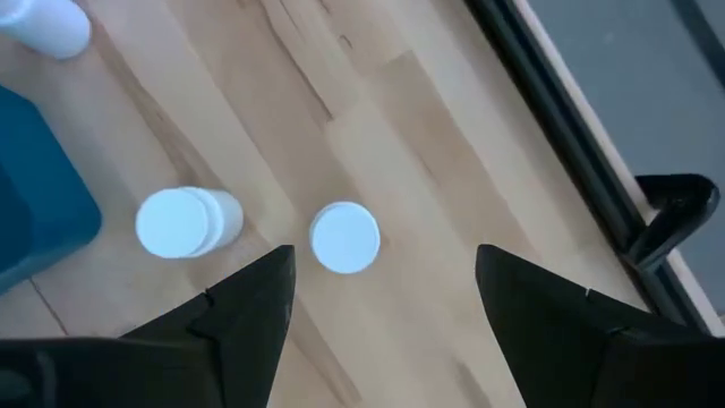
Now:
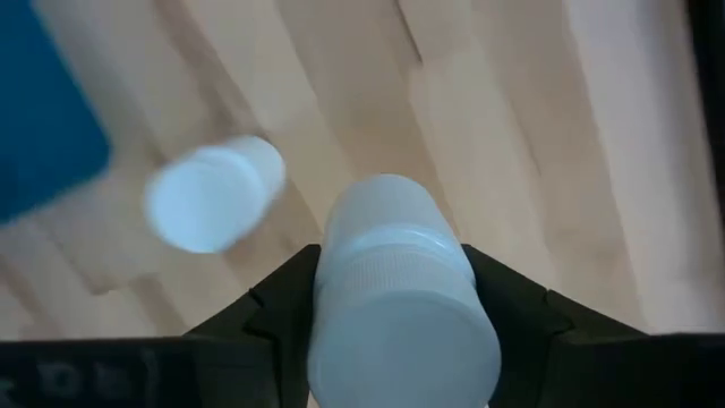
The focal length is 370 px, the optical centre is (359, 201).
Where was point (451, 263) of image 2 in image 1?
moved
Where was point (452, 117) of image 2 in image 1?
[363, 153]
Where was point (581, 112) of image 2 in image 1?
[456, 136]
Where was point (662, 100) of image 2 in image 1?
[509, 119]
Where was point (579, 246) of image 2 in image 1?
[486, 237]
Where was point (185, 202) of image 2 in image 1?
[162, 220]
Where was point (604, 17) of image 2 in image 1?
[451, 72]
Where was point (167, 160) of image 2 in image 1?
hidden
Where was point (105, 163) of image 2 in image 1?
[98, 231]
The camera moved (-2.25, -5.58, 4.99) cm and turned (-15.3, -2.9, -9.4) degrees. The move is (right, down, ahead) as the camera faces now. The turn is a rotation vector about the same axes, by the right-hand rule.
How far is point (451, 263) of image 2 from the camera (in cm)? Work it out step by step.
Same point in image 1: it moved, so can't triangulate
Estimated depth ≈ 8.0 cm
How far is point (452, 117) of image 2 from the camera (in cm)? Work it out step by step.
Same point in image 1: (363, 153)
Lens distortion: small
Corrected for the turn = (363, 153) rotated by (15.3, 2.9, 9.4) degrees = (400, 50)
Disparity in y = 50 - 117 = -67 px
Pixels from centre = 50 - 201 = -151 px
Depth = (focal length * move down - pixels from centre * move ahead) / disparity = (370 * (-5.58) - (-151) * 4.99) / (-67) = (-2064.6 - (-753.49)) / (-67) = -1311.11 / (-67) = 19.6 cm
